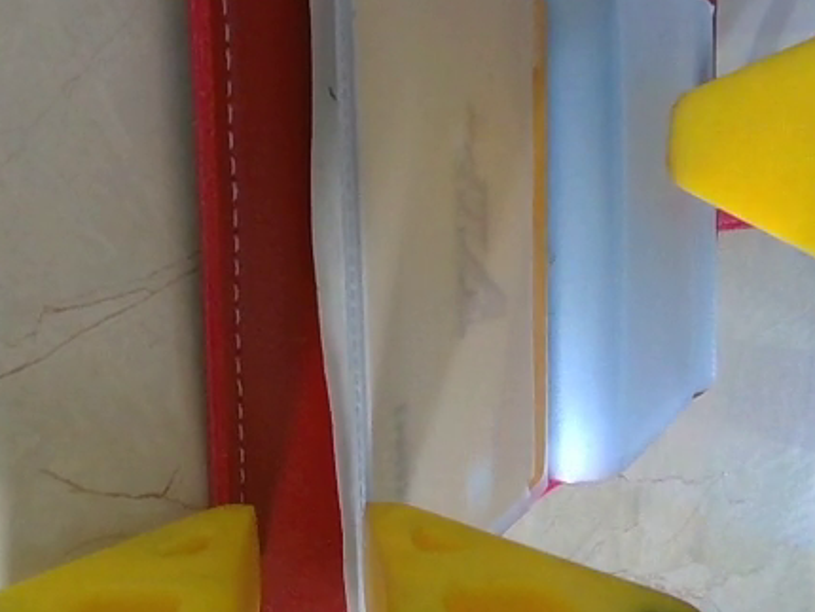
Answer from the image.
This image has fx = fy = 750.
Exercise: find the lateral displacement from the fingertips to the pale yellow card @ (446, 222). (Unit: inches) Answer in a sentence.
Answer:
For the fingers to line up with the pale yellow card @ (446, 222), the hand should shift 0.7 in to the right.
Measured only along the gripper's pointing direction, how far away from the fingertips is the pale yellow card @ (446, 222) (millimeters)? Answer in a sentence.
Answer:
Only counting the approach direction, the pale yellow card @ (446, 222) is forward of the fingertip plane by 26 mm.
